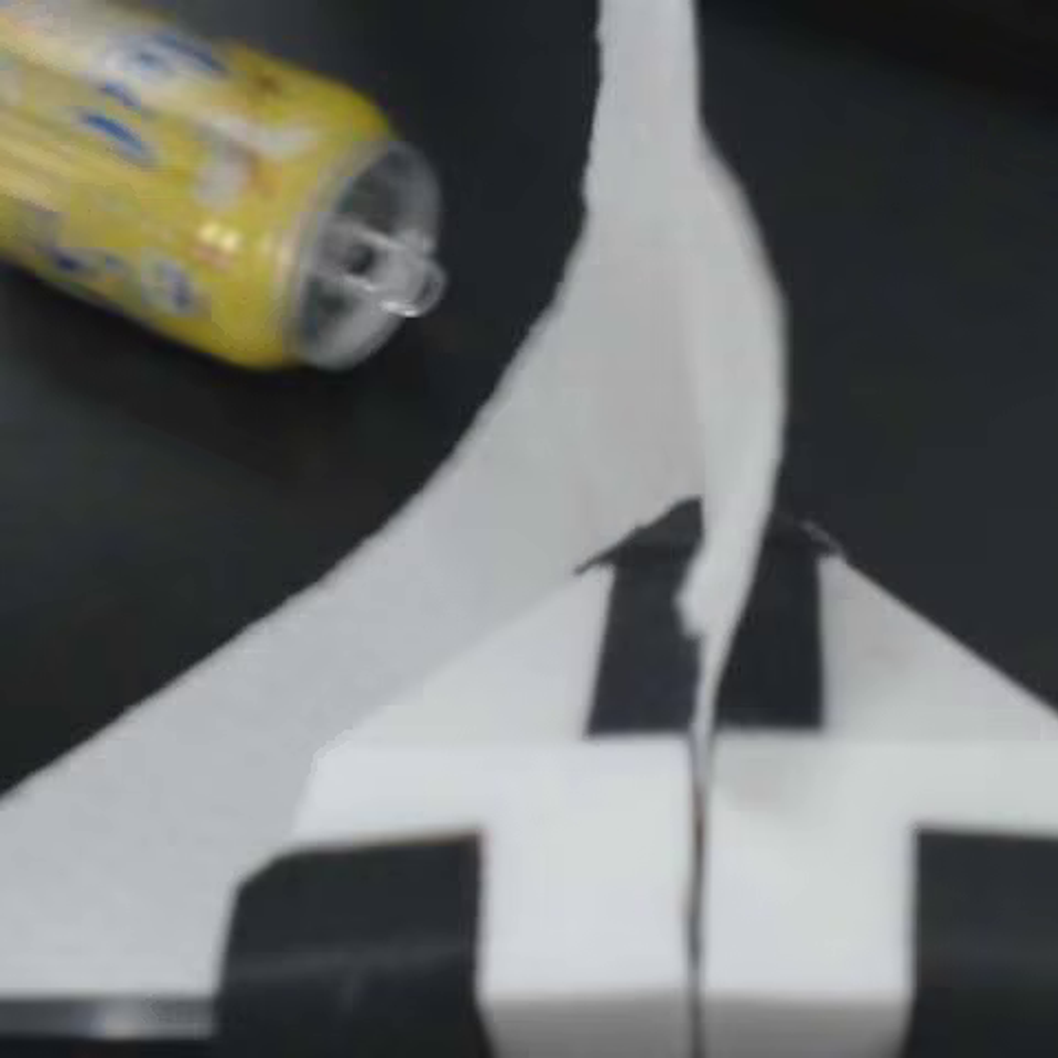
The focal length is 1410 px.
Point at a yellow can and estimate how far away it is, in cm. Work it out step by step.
Position in the image: (212, 177)
Edge pixels: (150, 330), (257, 52)
Size in pixels = sqrt((257 - 150)^2 + (330 - 52)^2) = 298 px
Physical size: about 6.5 cm
Distance = focal length * physical size / size in pixels = 1410 * 6.5 / 298 = 30.8 cm
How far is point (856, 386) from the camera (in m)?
0.331
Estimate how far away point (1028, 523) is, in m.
0.310
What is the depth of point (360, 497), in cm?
31.7
